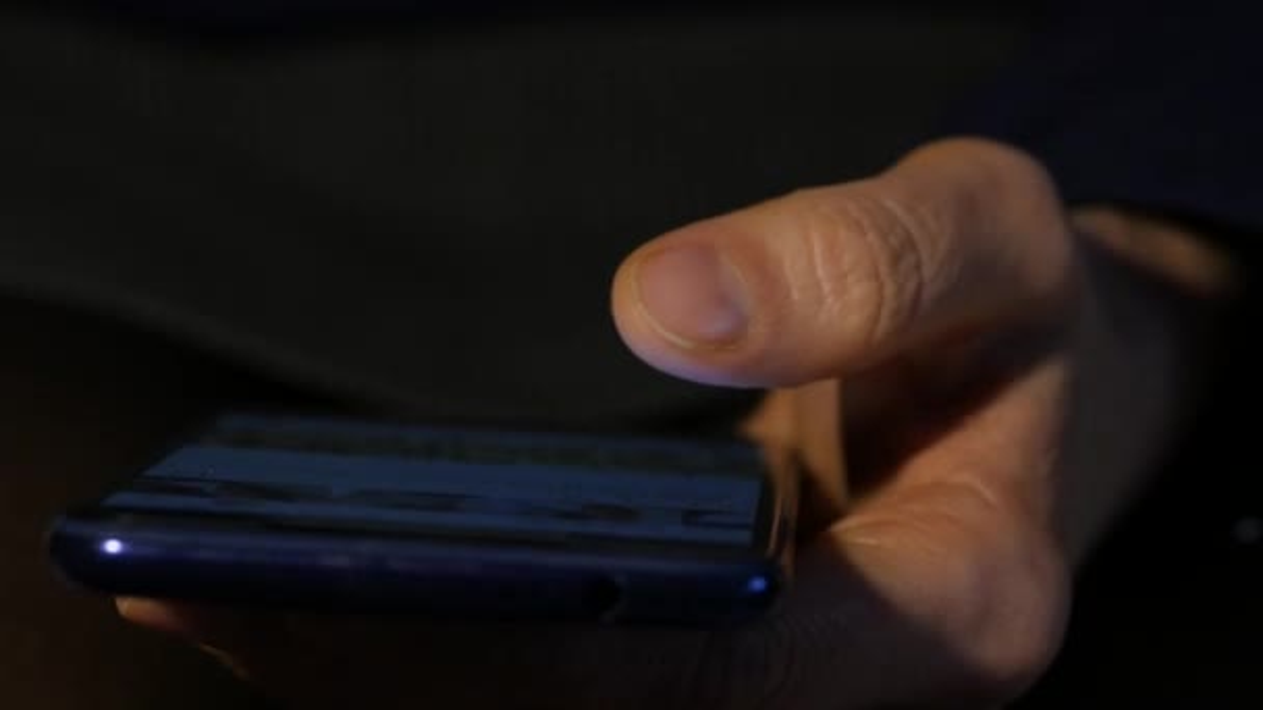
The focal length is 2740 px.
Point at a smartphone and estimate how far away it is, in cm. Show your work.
Pixel: (441, 526)
Edge pixels: (61, 520), (790, 526)
Apparent size = √((790 − 61)² + (526 − 520)²) = 729 px
Actual size ≈ 7.4 cm
Distance from the camera = focal length × actual size ÷ apparent size = 2740 × 7.4 ÷ 729 = 27.8 cm
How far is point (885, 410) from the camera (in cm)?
36.9
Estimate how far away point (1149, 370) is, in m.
0.408
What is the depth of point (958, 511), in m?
0.340
